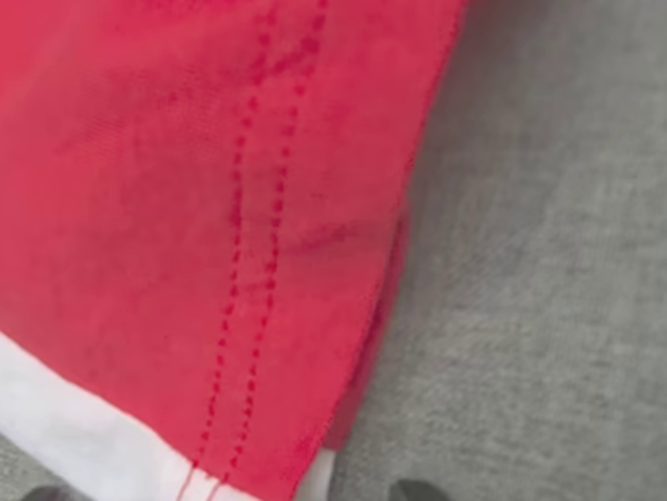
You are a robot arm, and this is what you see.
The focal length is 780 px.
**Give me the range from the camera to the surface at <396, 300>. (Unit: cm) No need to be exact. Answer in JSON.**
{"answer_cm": 10}

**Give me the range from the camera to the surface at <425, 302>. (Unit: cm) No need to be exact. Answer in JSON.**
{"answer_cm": 10}

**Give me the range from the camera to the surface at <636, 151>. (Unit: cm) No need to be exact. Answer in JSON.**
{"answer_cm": 10}

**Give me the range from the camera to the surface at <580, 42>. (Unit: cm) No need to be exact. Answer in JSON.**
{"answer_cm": 11}

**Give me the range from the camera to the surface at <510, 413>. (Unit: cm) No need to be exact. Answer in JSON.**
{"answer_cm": 9}

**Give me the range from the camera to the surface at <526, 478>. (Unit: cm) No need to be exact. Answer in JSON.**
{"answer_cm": 9}

